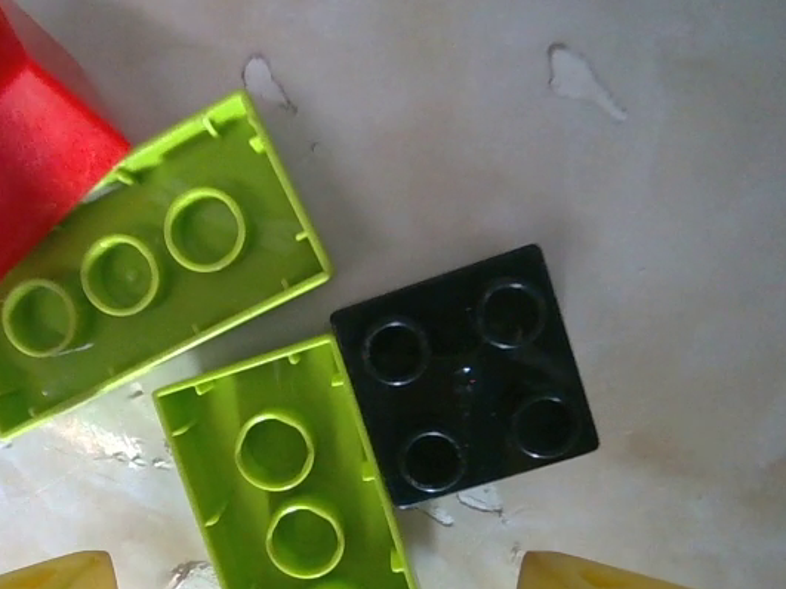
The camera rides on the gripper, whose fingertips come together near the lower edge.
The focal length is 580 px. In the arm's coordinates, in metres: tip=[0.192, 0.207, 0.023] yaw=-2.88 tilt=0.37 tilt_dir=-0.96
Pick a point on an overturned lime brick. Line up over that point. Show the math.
Overturned lime brick: at (302, 534)
Spot straight below the gripper: (321, 568)
Gap right in the picture ≈ -0.004 m
Gap up in the picture ≈ 0.004 m
Picture right, in the arm's axes = (cos(yaw), sin(yaw)) = (cos(-2.88), sin(-2.88)) = (-0.966, -0.259)
Picture up, in the arm's axes = (-sin(yaw), cos(yaw)) = (0.259, -0.966)
Move = gap right * picture right + gap up * picture up = -0.004 * (-0.966, -0.259) + 0.004 * (0.259, -0.966) = (0.005, -0.003) m
Target = tip + move = (0.192, 0.207) + (0.005, -0.003) = (0.197, 0.204) m
Length of the move = sqrt(0.005^2 + (-0.003)^2) = 0.006 m
Lined up before the move (within 0.02 m)? 0.006 < 0.02, so yes
